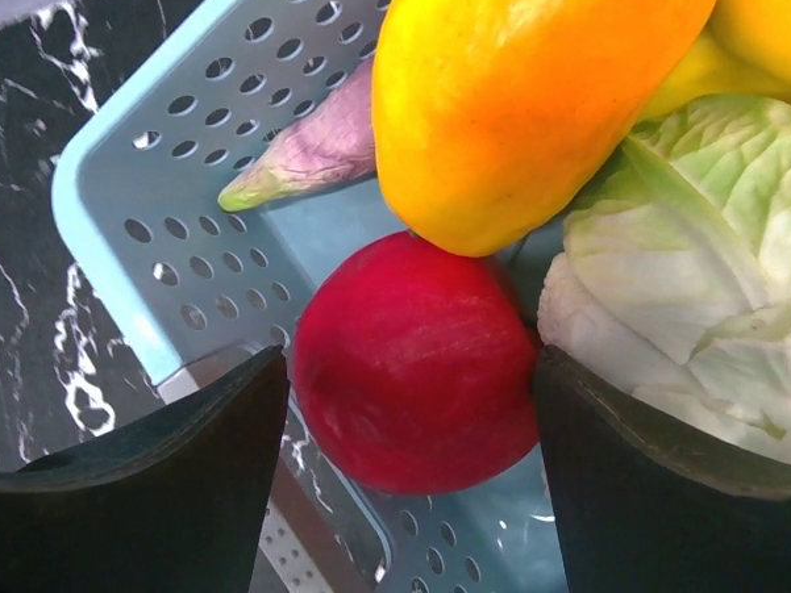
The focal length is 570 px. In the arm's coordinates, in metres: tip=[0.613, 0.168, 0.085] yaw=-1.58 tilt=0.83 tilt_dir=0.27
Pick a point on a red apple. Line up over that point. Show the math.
Red apple: pixel (413, 359)
Where the gripper would land: (409, 356)
Gap right in the image ≈ 0.005 m
Gap up in the image ≈ 0.002 m
Image right, in the arm's axes = (cos(yaw), sin(yaw)) = (cos(-1.58), sin(-1.58)) = (-0.009, -1.000)
Image up, in the arm's axes = (-sin(yaw), cos(yaw)) = (1.000, -0.009)
Move = gap right · image right + gap up · image up = 0.005 · (-0.009, -1.000) + 0.002 · (1.000, -0.009) = (0.002, -0.005) m
Goal = tip + move = (0.613, 0.168) + (0.002, -0.005) = (0.615, 0.163) m
Length of the move = √(0.002² + (-0.005)²) = 0.005 m
Lined up already (within 0.02 m)? 0.005 < 0.02, so yes
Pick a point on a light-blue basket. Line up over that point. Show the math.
Light-blue basket: pixel (204, 276)
Where the gripper would land: (409, 356)
Gap right in the image ≈ -0.064 m
Gap up in the image ≈ 0.019 m
Image right, in the arm's axes = (cos(yaw), sin(yaw)) = (cos(-1.58), sin(-1.58)) = (-0.009, -1.000)
Image up, in the arm's axes = (-sin(yaw), cos(yaw)) = (1.000, -0.009)
Move = gap right · image right + gap up · image up = -0.064 · (-0.009, -1.000) + 0.019 · (1.000, -0.009) = (0.020, 0.064) m
Goal = tip + move = (0.613, 0.168) + (0.020, 0.064) = (0.633, 0.232) m
Length of the move = √(0.020² + 0.064²) = 0.067 m
Lined up already (within 0.02 m)? 0.067 ≥ 0.02, so no
